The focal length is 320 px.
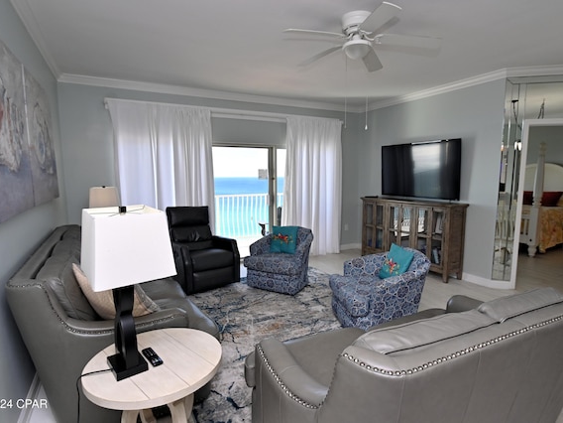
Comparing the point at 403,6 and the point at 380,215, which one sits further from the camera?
the point at 380,215

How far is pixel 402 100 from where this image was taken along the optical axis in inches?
203

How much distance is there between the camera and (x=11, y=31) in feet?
7.25

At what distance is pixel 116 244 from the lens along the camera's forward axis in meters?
1.28

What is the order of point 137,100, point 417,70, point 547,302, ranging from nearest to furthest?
1. point 547,302
2. point 417,70
3. point 137,100

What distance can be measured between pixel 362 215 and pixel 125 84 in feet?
13.9

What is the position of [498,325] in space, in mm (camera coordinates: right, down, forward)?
(758, 396, 1088)

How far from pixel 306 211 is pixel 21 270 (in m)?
4.33

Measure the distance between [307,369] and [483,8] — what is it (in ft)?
8.93

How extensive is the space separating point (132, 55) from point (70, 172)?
1.84 meters

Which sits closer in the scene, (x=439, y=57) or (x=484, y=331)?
(x=484, y=331)

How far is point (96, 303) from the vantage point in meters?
1.83

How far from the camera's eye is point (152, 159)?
4.54 metres

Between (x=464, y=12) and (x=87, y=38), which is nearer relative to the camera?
(x=464, y=12)

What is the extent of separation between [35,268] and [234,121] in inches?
149

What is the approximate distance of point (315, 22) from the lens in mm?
2541

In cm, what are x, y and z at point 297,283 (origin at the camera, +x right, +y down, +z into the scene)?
(20, 87, 386)

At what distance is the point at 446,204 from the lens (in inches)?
166

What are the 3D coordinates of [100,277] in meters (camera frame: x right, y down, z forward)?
(-0.69, 0.25, 1.25)

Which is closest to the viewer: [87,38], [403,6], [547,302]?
[547,302]

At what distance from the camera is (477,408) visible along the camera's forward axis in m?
1.04

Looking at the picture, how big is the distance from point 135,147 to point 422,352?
14.6 feet

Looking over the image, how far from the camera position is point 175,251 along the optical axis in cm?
374
